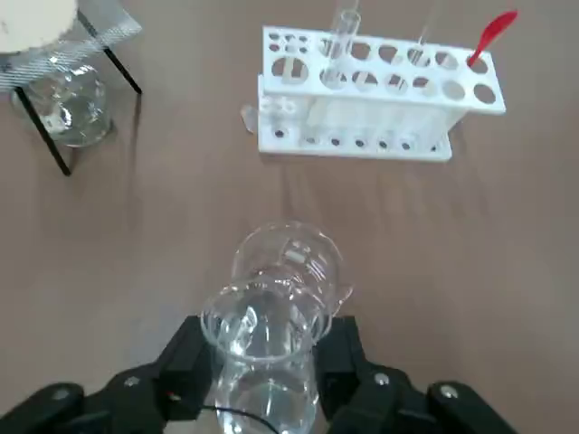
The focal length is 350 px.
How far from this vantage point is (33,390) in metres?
0.270

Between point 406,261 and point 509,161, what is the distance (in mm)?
196

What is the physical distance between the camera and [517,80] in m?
0.468

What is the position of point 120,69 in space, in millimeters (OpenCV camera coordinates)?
(-165, -146, 334)

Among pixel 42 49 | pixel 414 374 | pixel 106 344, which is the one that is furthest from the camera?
pixel 414 374

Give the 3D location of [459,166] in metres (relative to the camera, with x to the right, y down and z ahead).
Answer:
(0.194, -0.063, 0.404)

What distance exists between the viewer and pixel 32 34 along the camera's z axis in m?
0.230

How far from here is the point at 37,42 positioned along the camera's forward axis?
229mm

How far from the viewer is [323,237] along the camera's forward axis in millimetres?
349

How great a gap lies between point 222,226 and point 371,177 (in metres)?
0.168

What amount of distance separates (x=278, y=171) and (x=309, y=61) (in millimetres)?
113

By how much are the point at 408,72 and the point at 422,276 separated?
0.636ft

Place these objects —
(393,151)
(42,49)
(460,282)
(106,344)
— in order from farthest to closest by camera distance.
(393,151) → (460,282) → (106,344) → (42,49)

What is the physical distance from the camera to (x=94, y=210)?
1.067 feet

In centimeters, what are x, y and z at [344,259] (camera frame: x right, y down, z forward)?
(5.1, 3.8, 34.5)

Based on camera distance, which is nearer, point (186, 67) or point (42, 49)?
point (42, 49)

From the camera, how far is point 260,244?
333 millimetres

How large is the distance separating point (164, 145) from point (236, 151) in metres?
0.074

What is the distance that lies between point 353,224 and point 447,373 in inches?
6.46

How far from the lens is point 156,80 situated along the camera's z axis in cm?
38.4

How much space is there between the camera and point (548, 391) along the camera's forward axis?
328 millimetres

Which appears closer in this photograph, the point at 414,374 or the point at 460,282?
the point at 414,374

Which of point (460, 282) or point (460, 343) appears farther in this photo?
point (460, 282)
